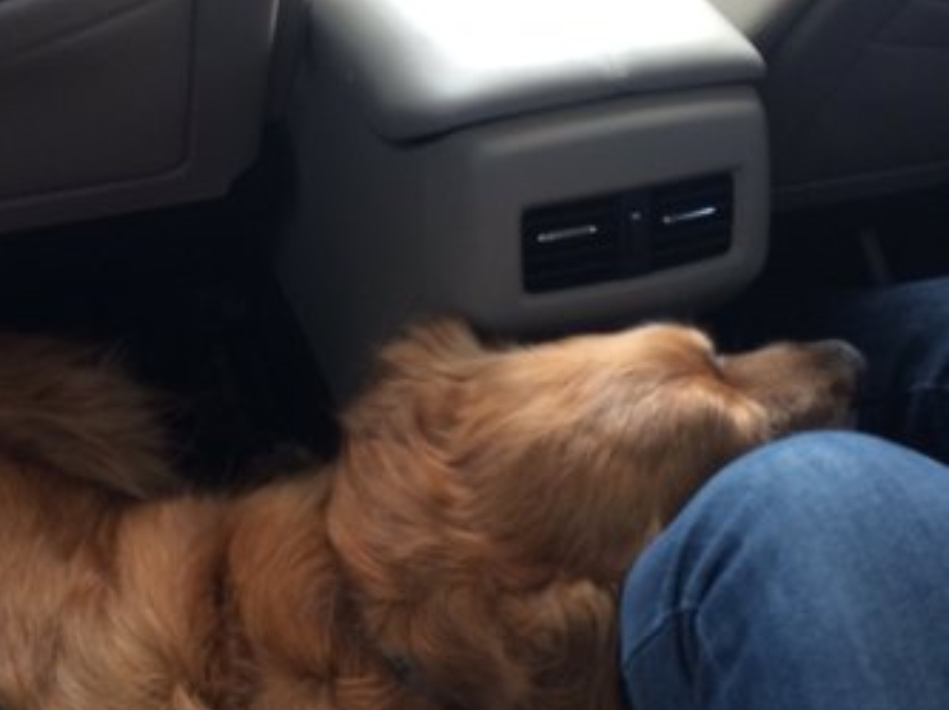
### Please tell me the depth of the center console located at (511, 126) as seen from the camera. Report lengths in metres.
1.23 m

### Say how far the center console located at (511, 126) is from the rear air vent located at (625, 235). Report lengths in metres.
0.10 m

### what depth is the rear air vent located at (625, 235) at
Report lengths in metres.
1.29 m

